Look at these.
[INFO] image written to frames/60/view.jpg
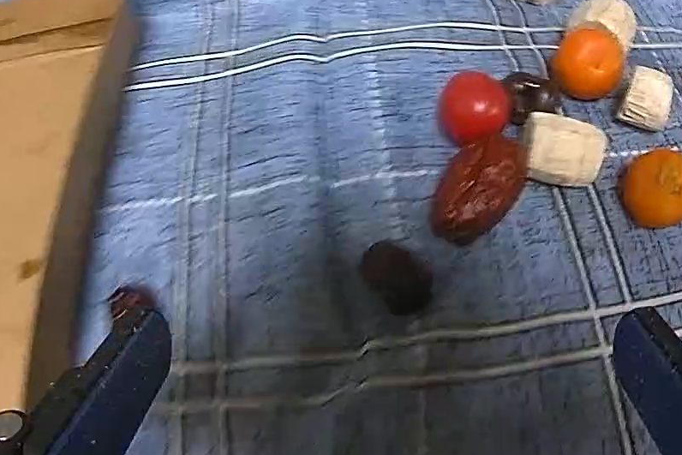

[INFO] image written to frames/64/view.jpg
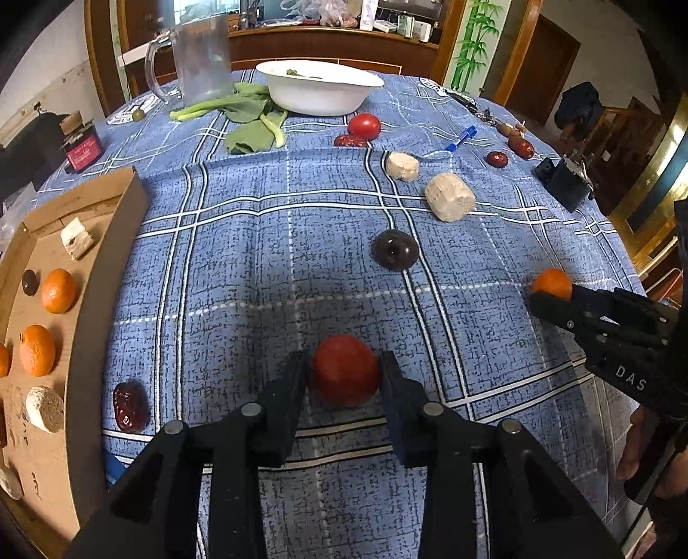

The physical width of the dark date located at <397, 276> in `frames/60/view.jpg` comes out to 2.0 centimeters.
